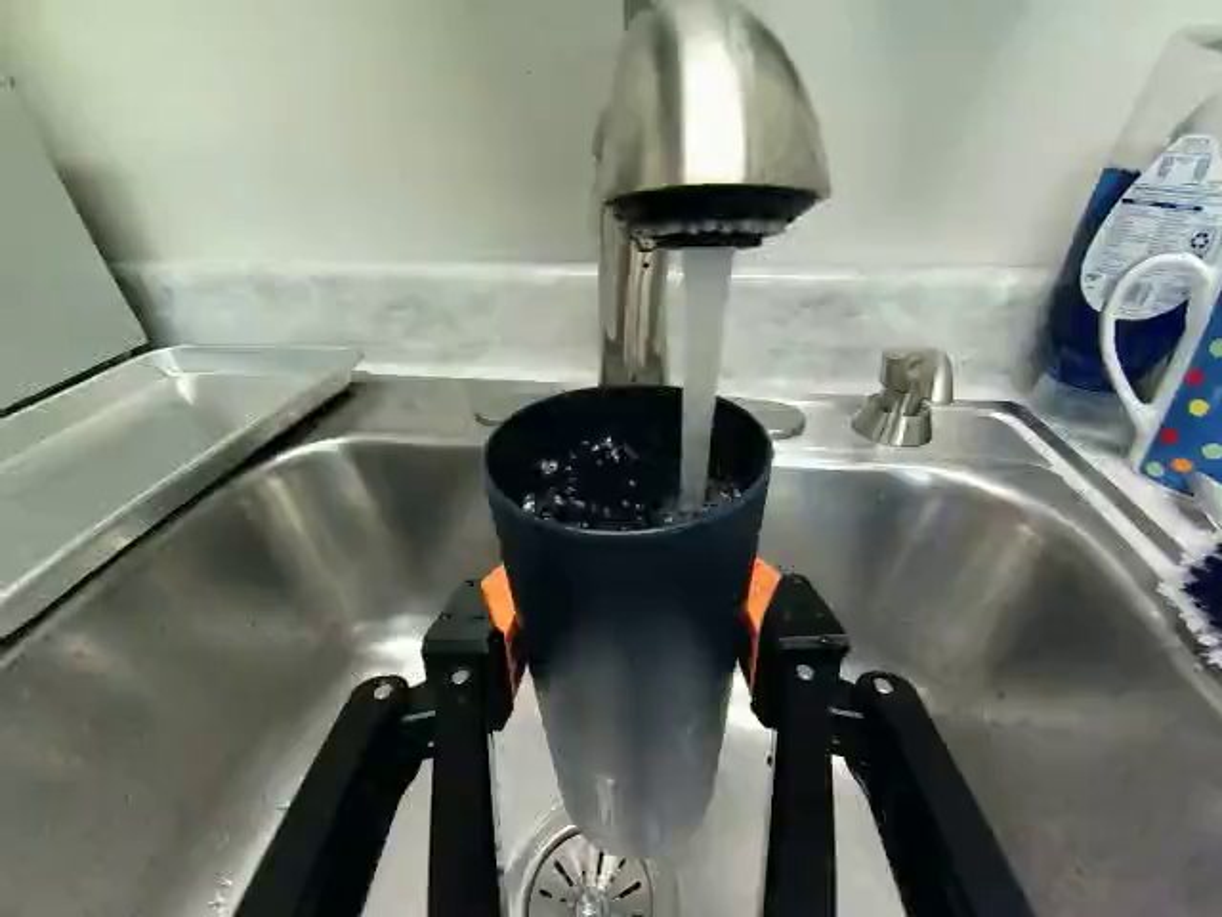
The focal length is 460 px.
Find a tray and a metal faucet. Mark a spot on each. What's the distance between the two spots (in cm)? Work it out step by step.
Tray: at (100, 459), depth ≈ 33.3 cm
Metal faucet: at (919, 377), depth ≈ 30.9 cm
Difference across the image ≈ 59.8 cm
Depth difference = 33.3 - 30.9 = 2.4 cm
Total distance = √(difference across the image² + depth difference²) = √(59.8² + 2.4²) = 59.8 cm
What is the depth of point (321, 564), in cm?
37.0
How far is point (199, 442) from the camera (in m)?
0.354
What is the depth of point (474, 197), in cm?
38.6
